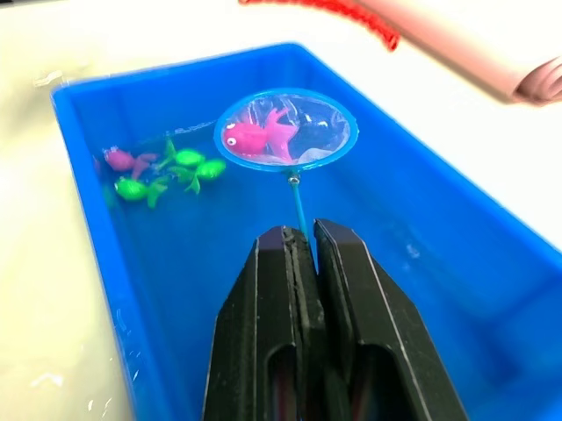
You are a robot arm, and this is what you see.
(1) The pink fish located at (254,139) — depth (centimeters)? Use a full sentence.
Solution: The distance from the camera to the pink fish located at (254,139) is 18.6 cm.
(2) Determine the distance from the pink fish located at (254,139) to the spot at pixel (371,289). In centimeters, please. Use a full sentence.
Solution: The segment joining the pink fish located at (254,139) and the spot at pixel (371,289) has a length of 13.6 cm.
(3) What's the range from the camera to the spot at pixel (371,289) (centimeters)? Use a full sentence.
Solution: The spot at pixel (371,289) sits 6.4 cm from the camera.
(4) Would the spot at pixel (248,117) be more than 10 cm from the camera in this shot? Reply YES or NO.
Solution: YES
